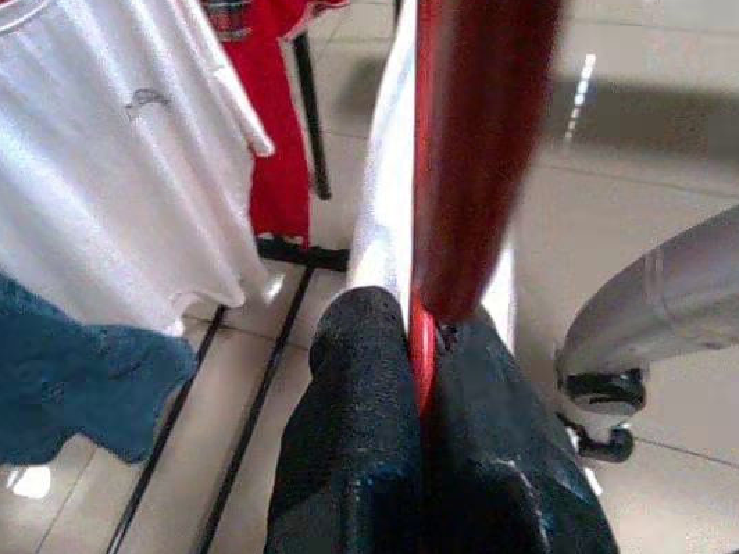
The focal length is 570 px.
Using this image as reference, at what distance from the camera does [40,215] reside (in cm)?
56.2

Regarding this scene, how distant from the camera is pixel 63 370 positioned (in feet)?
1.459

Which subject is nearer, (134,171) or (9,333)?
(9,333)

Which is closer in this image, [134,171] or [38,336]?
[38,336]

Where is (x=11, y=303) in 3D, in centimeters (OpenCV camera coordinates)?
(-24.4, 1.8, 37.1)

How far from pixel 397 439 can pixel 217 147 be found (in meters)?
0.624

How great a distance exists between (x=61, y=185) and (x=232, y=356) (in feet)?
1.771

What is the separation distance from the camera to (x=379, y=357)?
0.232ft

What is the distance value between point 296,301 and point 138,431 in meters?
0.572

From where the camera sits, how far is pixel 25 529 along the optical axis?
91.7 cm

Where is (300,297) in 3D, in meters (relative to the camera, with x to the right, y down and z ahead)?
(-0.136, 0.042, 1.090)

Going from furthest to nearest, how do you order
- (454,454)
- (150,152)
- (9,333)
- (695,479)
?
(695,479) > (150,152) > (9,333) > (454,454)

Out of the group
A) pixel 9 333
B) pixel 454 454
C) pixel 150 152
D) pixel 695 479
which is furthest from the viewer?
pixel 695 479

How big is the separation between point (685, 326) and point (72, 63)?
589mm

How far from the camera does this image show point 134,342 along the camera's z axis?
487 mm

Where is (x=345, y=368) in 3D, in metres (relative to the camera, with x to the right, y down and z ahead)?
(-0.003, 0.012, 0.070)

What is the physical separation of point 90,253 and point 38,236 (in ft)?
0.192

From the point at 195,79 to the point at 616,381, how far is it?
55.5cm

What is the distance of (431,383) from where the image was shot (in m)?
0.071

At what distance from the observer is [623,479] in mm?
862

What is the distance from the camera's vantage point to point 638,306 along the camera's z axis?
523mm

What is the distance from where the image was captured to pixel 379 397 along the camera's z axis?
0.065 m

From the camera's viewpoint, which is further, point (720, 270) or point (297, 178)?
point (297, 178)
